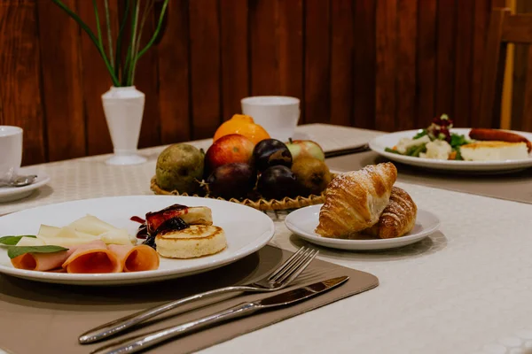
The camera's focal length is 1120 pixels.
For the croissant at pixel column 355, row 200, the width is 0.06 meters.
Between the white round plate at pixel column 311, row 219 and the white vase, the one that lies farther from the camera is the white vase.
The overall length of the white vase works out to 0.11 meters.
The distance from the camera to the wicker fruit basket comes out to 1.28 meters.
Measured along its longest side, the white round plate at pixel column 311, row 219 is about 0.16 meters.
